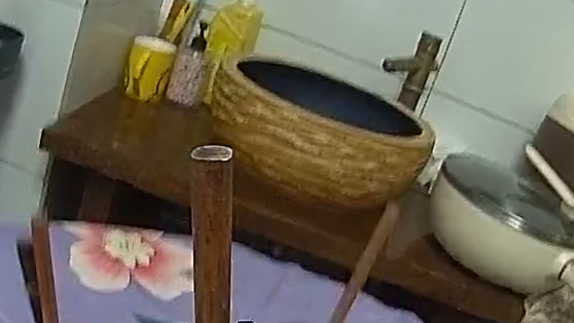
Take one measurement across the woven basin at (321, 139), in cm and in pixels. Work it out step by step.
Actual span ≈ 34.6 cm
Opposite edges: (212, 96), (417, 176)
Span in pixels = √((417 − 212)² + (176 − 96)²) = 220 px
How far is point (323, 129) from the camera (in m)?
0.880
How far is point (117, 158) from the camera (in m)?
0.936
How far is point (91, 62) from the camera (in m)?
1.047
